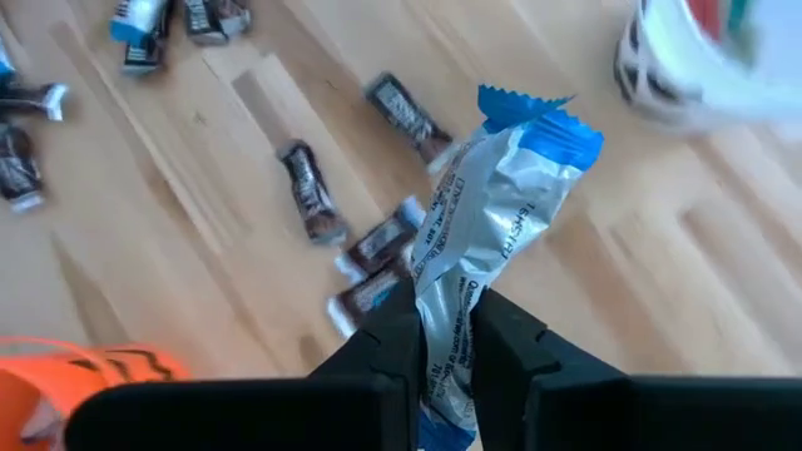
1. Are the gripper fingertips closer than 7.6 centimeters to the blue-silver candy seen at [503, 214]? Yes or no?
yes
